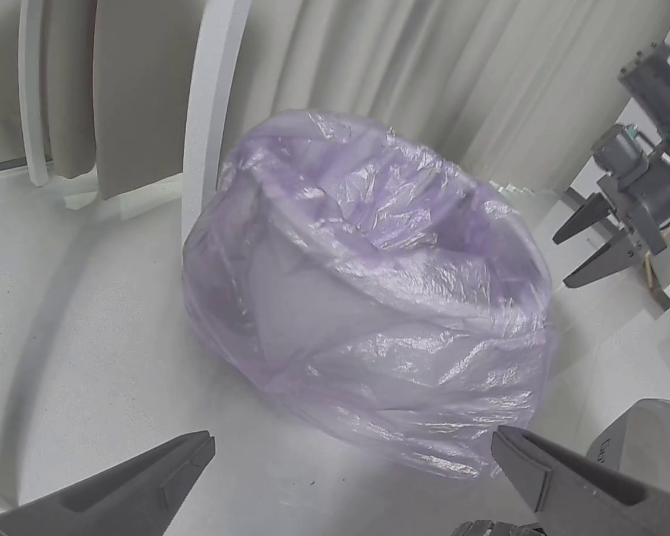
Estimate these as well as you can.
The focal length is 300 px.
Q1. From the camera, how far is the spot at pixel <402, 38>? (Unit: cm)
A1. 47.3

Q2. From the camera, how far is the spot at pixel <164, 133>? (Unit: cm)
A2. 42.3

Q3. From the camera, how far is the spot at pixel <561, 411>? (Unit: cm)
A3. 43.2

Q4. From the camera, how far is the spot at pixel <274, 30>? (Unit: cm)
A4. 35.1

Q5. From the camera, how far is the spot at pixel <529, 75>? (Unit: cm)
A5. 73.1

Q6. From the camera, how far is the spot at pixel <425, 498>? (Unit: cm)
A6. 27.2

